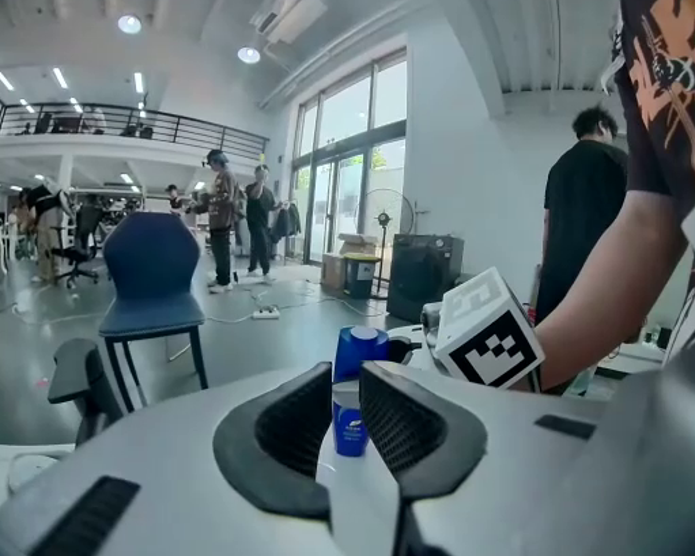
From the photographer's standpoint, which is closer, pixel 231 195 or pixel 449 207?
pixel 231 195

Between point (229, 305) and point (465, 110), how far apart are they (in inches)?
144.29

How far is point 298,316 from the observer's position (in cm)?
191.3

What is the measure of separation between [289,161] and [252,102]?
244.5 cm

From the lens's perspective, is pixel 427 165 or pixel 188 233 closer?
pixel 188 233

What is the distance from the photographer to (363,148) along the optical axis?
3412 mm

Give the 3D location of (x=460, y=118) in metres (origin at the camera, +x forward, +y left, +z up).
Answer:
(2.013, -1.479, 2.029)

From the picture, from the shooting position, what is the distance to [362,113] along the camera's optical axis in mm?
3357

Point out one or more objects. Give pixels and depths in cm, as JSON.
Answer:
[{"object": "bottle", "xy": [352, 394], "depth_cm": 18.2}]

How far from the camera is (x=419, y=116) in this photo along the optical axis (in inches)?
93.82

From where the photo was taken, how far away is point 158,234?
76.7 cm

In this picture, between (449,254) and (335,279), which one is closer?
(449,254)

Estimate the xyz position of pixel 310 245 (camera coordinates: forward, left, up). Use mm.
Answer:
(4848, 887, 784)

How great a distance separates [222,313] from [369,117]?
4.034 meters

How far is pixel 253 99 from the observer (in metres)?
4.421

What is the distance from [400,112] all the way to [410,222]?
205.8cm

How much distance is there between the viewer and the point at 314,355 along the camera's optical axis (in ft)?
4.333

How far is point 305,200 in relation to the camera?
4691mm
